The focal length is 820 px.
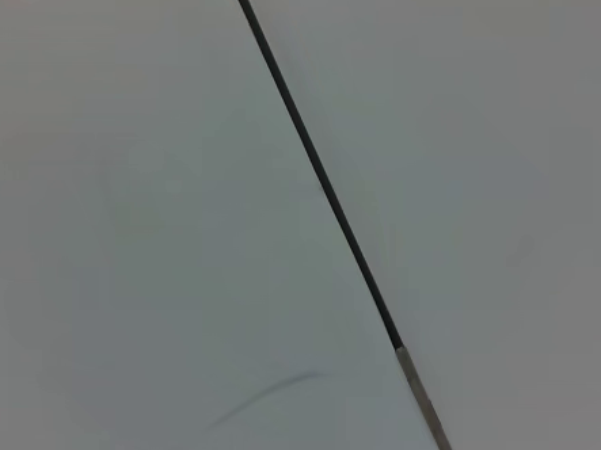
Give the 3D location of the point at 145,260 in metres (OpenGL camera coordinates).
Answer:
(-0.059, -0.014, -0.312)

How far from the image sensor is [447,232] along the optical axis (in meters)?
0.30

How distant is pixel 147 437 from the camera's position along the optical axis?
31.5 cm

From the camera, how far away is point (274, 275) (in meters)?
0.31

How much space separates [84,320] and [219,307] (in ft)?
0.17

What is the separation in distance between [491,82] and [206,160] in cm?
10.9

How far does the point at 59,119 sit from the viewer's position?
0.31 metres

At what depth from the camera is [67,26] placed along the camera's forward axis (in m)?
0.31

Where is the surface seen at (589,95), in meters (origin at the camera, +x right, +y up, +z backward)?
(0.104, 0.047, -0.300)

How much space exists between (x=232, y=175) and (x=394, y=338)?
86 mm

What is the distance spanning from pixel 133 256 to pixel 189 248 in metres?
0.02

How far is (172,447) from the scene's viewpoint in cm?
31.4

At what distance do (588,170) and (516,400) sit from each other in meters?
0.09

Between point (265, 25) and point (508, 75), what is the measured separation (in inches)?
3.56

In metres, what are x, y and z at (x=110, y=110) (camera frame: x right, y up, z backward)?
(-0.071, 0.043, -0.310)

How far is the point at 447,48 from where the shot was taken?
0.30m

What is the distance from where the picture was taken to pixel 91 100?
0.31 meters

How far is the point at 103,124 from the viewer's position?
311 mm
